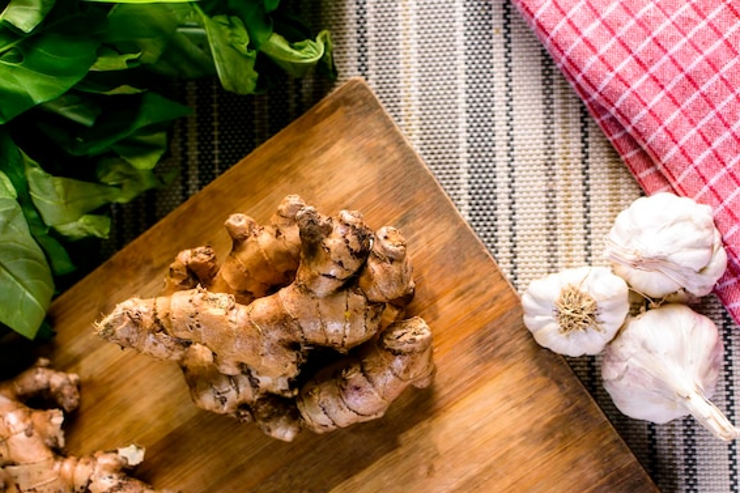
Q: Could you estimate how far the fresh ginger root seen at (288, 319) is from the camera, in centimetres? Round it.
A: The camera is 63cm from the fresh ginger root seen at (288, 319).
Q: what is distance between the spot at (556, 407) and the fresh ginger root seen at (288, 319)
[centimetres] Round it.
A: Looks like 14cm.
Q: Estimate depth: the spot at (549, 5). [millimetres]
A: It's roughly 679mm from the lens.
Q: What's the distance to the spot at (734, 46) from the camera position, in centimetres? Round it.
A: The camera is 66cm from the spot at (734, 46).
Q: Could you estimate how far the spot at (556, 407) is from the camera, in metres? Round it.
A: Close to 0.67m.
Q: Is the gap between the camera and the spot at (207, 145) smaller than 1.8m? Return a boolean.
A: True
